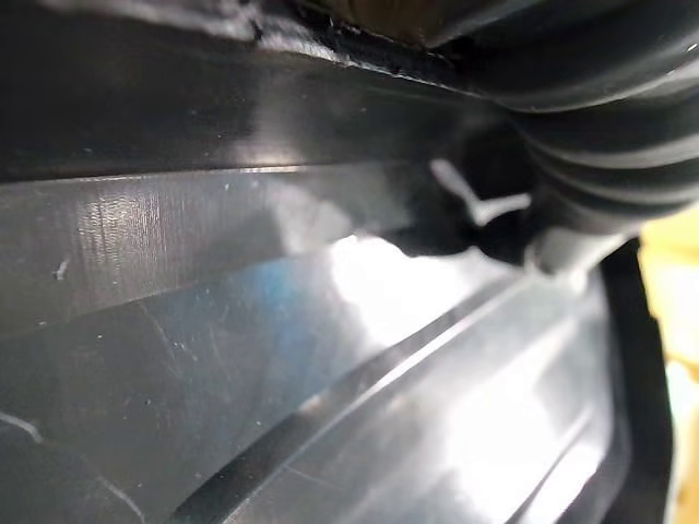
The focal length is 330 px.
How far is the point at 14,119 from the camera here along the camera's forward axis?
0.055 meters

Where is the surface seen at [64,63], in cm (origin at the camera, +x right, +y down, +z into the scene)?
(-4.6, -3.2, 5.0)

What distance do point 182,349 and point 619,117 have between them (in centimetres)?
11.4

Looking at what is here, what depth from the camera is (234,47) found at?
56 mm

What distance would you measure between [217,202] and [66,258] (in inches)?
1.34

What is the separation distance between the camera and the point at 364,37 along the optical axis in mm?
63

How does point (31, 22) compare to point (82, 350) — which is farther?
point (82, 350)

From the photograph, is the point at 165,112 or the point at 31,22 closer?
the point at 31,22

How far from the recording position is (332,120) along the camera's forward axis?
8.4cm

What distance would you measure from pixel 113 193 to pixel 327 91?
0.053 meters

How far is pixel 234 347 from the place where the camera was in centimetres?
9.0

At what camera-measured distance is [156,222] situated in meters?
0.079

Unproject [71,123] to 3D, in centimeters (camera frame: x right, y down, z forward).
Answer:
(-5.5, -2.9, 6.2)

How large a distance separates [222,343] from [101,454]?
34 millimetres

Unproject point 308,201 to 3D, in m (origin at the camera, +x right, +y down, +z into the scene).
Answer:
(-0.016, -0.022, 0.103)

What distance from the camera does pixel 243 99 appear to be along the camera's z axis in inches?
2.74

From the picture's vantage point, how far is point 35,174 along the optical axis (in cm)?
6.8

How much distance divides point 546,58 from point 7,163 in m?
0.106

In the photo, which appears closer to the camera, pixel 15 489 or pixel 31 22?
pixel 31 22

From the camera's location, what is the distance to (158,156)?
7.7 centimetres

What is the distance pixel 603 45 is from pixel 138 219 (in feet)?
0.320
